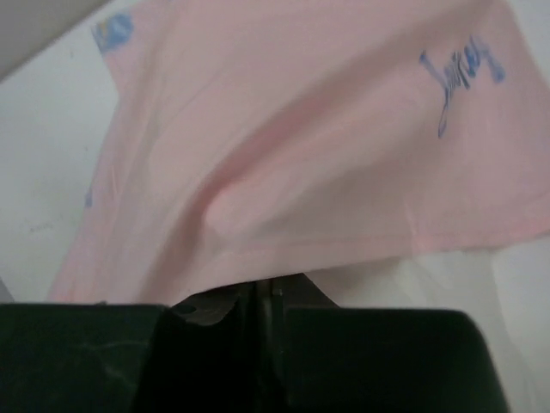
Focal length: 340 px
Relative to the camera, point column 226, row 282 sits at a depth of 9.5 centimetres.
Comparing point column 46, row 150 and point column 401, row 237, the smaller distance from the camera belongs to point column 401, row 237.
Straight-line distance, point column 46, row 150 to point column 53, row 181: 5.5 centimetres.
Between point column 29, row 104 and point column 88, row 271, the one lying at greater depth is point column 29, row 104.
As far as I can tell, point column 53, row 231 is 38.1 centimetres from the camera.
The distance from the camera to point column 53, row 181 is 40.9 centimetres.
